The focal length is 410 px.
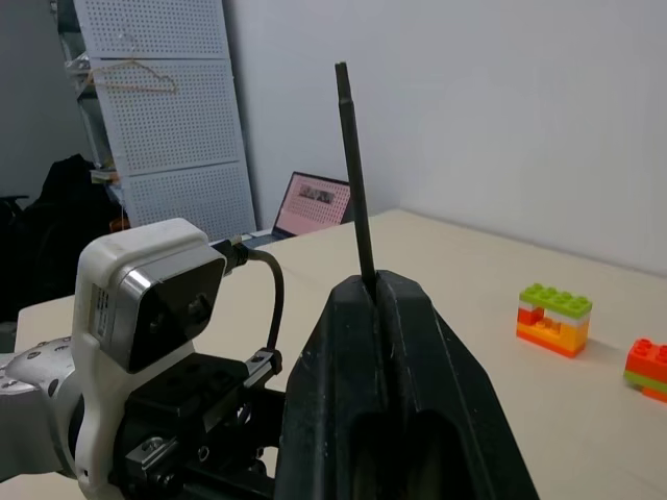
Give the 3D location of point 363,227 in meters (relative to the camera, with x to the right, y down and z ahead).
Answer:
(0.008, -0.006, 0.105)

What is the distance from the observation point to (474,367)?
0.066m

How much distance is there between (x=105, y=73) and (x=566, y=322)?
4.260ft

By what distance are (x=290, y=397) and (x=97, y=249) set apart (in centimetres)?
9.3

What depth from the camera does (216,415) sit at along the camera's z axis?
148mm

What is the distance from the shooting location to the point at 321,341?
0.070 meters

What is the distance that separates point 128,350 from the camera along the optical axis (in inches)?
5.04

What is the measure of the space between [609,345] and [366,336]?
47.4cm

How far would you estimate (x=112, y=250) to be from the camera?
12.5 centimetres

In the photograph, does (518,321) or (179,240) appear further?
(518,321)

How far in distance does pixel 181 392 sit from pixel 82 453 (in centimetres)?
3.8

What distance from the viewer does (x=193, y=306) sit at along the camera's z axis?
0.147 m

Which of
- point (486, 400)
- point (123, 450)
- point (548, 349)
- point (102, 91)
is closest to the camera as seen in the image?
point (486, 400)

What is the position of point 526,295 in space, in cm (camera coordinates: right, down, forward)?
(20.6, 4.6, 43.4)

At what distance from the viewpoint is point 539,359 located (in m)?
0.419

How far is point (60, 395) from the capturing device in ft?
0.540

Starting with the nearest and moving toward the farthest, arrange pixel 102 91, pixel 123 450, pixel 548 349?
1. pixel 123 450
2. pixel 548 349
3. pixel 102 91

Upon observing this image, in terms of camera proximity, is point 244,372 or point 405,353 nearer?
point 405,353

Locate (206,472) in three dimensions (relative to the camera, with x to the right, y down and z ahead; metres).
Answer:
(-0.039, 0.070, 0.130)

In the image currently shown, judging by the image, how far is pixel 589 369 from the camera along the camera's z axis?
1.313ft

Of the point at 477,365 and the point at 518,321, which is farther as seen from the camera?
the point at 518,321

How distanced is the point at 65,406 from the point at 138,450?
5.6cm

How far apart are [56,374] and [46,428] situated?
23mm
